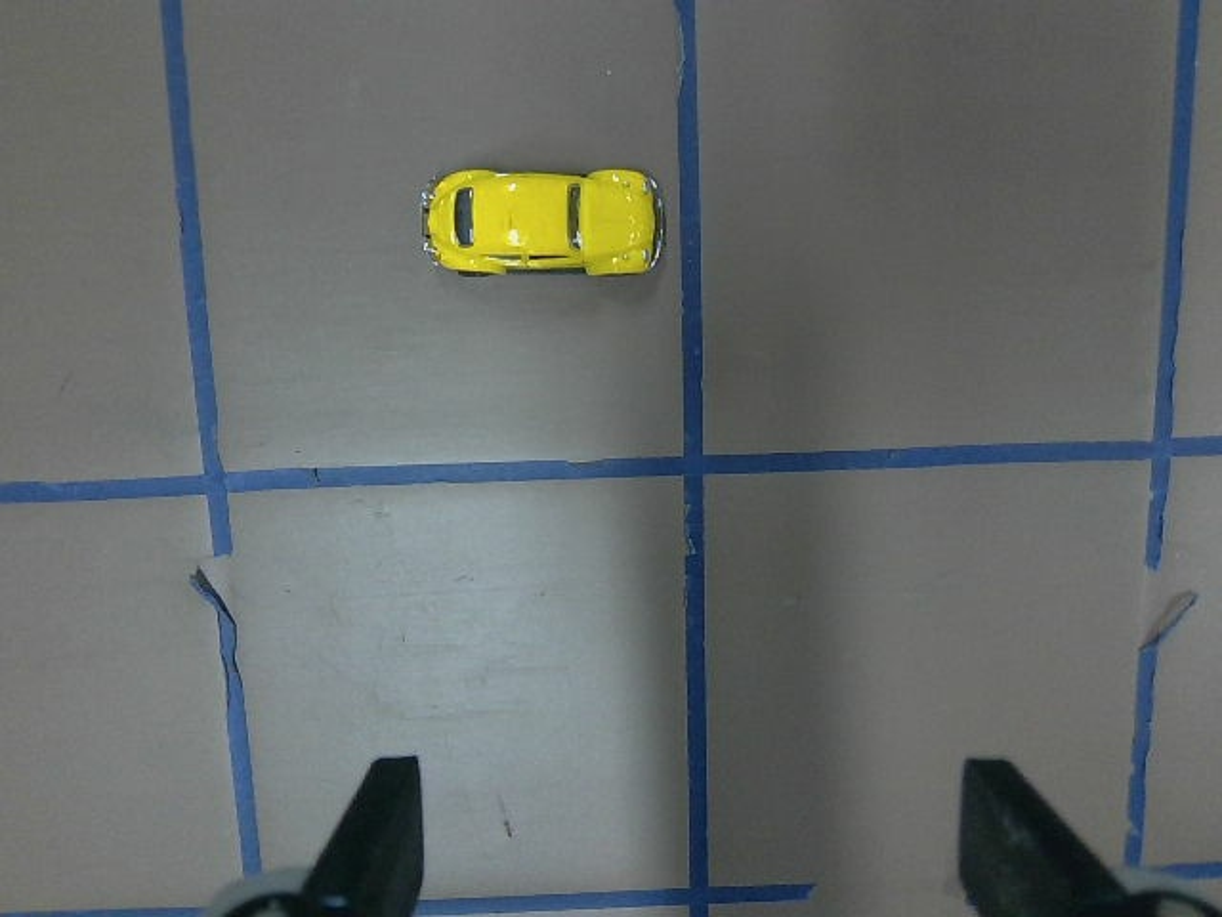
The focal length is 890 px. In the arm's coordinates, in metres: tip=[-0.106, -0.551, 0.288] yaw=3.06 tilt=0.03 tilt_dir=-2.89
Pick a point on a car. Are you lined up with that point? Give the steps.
Car: at (489, 220)
Spot straight below the gripper: (628, 515)
Offset right in the picture ≈ -0.060 m
Offset up in the picture ≈ 0.143 m
Picture right, in the arm's axes = (cos(yaw), sin(yaw)) = (cos(3.06), sin(3.06)) = (-0.997, 0.082)
Picture up, in the arm's axes = (-sin(yaw), cos(yaw)) = (-0.082, -0.997)
Move = offset right · picture right + offset up · picture up = -0.060 · (-0.997, 0.082) + 0.143 · (-0.082, -0.997) = (0.048, -0.147) m
Target = tip + move = (-0.106, -0.551) + (0.048, -0.147) = (-0.058, -0.698) m
Distance to move = √(0.048² + (-0.147)²) = 0.155 m
Lined up (within 0.02 m)? 0.155 ≥ 0.02, so no
